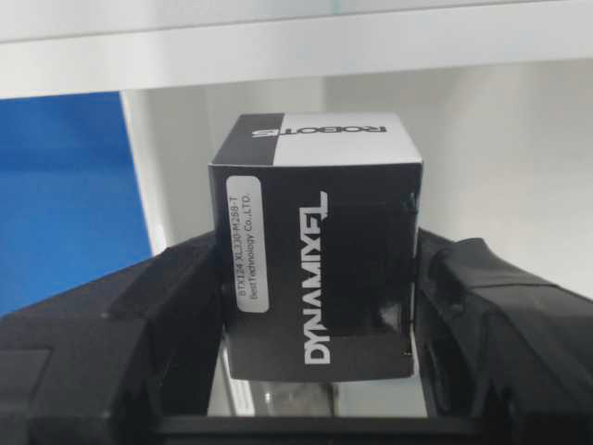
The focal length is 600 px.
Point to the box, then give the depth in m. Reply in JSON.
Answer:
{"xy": [320, 269], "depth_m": 0.125}

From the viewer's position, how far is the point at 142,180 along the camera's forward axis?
22.1 centimetres

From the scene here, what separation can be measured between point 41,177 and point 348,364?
0.626 feet

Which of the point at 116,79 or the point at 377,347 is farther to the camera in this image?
the point at 116,79

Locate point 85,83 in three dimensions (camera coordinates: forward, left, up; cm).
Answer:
(16.6, 5.7, 4.1)

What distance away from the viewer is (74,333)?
8.4 cm

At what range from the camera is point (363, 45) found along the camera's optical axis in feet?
0.526

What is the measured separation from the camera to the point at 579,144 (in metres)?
0.247

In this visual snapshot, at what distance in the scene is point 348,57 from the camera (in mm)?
162

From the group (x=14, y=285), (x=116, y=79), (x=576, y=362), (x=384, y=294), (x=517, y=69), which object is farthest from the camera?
(x=14, y=285)

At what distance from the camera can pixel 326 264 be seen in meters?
0.125

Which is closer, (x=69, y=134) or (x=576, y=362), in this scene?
(x=576, y=362)

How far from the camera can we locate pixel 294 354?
140 mm

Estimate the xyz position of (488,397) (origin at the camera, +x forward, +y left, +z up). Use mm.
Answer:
(89, -29, -25)

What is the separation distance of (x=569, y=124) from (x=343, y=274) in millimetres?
164

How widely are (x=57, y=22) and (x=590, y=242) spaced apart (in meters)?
0.228

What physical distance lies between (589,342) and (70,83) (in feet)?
0.472

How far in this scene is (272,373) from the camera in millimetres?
145
